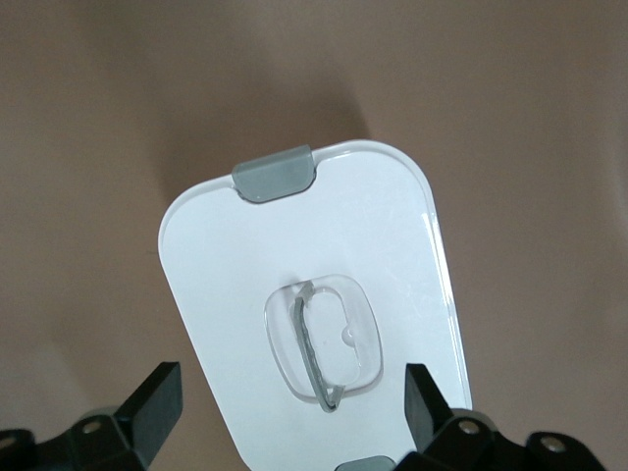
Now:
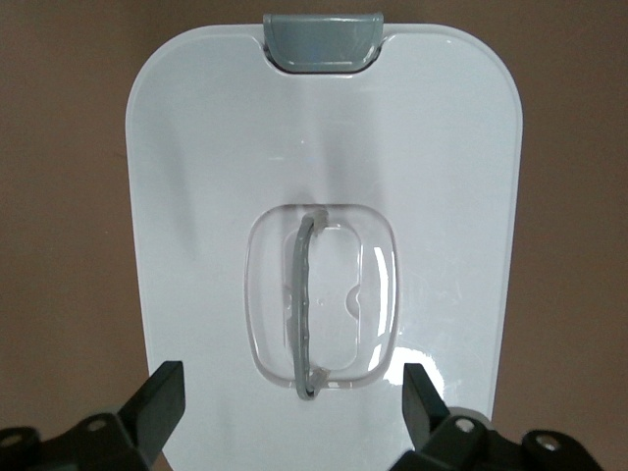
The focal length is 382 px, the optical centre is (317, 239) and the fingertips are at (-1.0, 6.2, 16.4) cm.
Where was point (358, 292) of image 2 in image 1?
[349, 329]
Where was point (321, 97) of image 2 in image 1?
[285, 213]
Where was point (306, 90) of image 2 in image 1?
[274, 211]
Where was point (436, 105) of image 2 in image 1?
[364, 196]
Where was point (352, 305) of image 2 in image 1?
[347, 339]
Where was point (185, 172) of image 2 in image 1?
[210, 282]
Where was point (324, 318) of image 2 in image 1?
[330, 352]
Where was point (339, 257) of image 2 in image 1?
[328, 310]
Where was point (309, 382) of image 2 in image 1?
[329, 398]
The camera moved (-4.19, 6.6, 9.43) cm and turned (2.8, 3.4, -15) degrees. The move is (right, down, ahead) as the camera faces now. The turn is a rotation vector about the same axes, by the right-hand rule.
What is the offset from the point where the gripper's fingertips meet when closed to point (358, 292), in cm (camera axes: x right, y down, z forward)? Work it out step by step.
In image 1: (349, 329)
Lens distortion: small
Without the rotation = (349, 329) rotated by (-2.8, -3.4, 15) degrees = (300, 351)
Shift in y = 351 - 292 = 59 px
Pixels from centre = 351 - 239 = 112 px
Depth = (focal length * move down - pixels from centre * move ahead) / shift = (382 * 6.6 - 112 * 9.43) / 59 = (2521.2 - 1056.16) / 59 = 1465.04 / 59 = 24.8 cm
Right of the camera = (x - centre x) * depth / focal length = (358 - 317) * 24.8 / 382 = 2.7 cm
Down from the camera = (y - centre y) * depth / focal length = (292 - 239) * 24.8 / 382 = 3.4 cm
From the fingertips = (right, down, depth) - fingertips = (2.7, 3.4, 24.8) - (-1.0, 6.2, 16.4) = (3.7, -2.8, 8.4) cm
Between the fingers? no
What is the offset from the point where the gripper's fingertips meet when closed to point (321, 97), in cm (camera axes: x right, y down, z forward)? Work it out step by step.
In image 1: (285, 213)
Lens distortion: small
Without the rotation = (285, 213) rotated by (-2.8, -3.4, 15) degrees = (268, 221)
Shift in y = 221 - 97 = 124 px
Pixels from centre = 221 - 239 = -18 px
Depth = (focal length * move down - pixels from centre * move ahead) / shift = (382 * 6.6 - (-18) * 9.43) / 124 = (2521.2 - (-169.74)) / 124 = 2690.94 / 124 = 21.7 cm
Right of the camera = (x - centre x) * depth / focal length = (321 - 317) * 21.7 / 382 = 0.2 cm
Down from the camera = (y - centre y) * depth / focal length = (97 - 239) * 21.7 / 382 = -8.1 cm
From the fingertips = (right, down, depth) - fingertips = (0.2, -8.1, 21.7) - (-1.0, 6.2, 16.4) = (1.2, -14.3, 5.3) cm
Between the fingers? no
